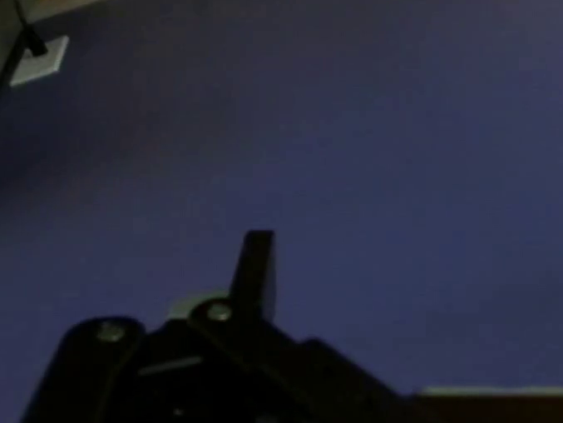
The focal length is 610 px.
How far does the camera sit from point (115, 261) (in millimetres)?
589

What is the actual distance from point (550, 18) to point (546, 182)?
0.292m

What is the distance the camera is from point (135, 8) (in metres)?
1.122

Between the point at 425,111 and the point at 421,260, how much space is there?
201 mm

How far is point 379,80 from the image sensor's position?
68.1 centimetres

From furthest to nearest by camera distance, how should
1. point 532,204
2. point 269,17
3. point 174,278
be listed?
point 269,17 → point 174,278 → point 532,204

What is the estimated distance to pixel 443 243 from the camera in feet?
1.557

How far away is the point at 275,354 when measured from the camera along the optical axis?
9.9 centimetres

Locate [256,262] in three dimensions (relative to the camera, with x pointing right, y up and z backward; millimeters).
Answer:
(-6, -12, -140)

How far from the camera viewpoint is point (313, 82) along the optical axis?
2.383 feet

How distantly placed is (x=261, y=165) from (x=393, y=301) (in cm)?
23.4

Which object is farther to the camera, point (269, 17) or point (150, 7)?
point (150, 7)

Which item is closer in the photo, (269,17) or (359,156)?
(359,156)

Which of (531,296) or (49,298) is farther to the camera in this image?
(49,298)

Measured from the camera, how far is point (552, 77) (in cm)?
58.9

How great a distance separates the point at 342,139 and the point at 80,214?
29.0 cm

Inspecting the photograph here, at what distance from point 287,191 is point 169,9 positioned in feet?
2.019

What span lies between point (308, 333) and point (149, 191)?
278mm

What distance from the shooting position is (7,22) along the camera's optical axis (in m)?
1.105

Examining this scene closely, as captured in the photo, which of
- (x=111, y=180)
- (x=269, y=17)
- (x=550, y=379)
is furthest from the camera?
(x=269, y=17)

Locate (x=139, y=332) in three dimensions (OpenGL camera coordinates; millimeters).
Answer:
(-25, -21, -109)

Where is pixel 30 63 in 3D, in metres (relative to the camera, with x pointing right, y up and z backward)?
(-0.419, 0.248, -1.044)

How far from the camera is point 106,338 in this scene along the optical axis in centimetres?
10.8
